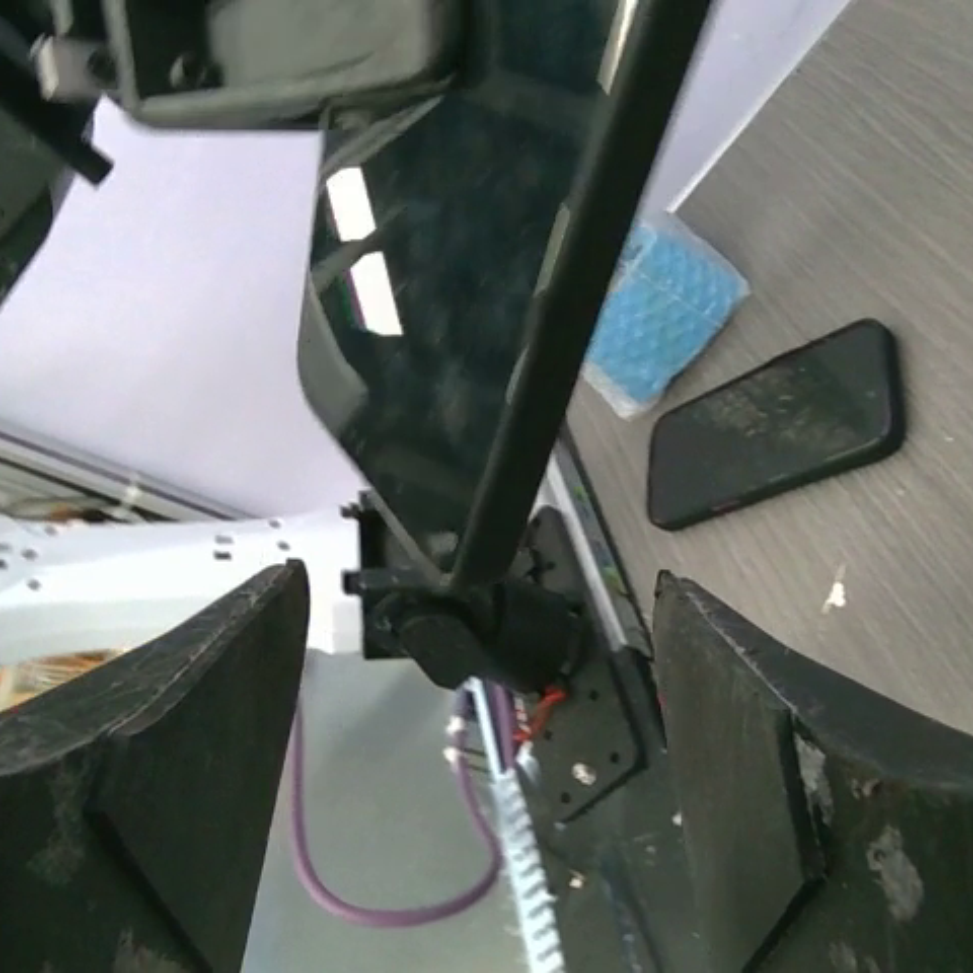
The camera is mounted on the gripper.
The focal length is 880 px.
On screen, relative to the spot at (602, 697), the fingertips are higher.
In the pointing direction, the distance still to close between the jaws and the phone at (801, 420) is 22.1cm.
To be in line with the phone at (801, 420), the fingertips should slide 15.5cm right.
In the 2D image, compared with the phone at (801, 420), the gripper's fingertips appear lower.
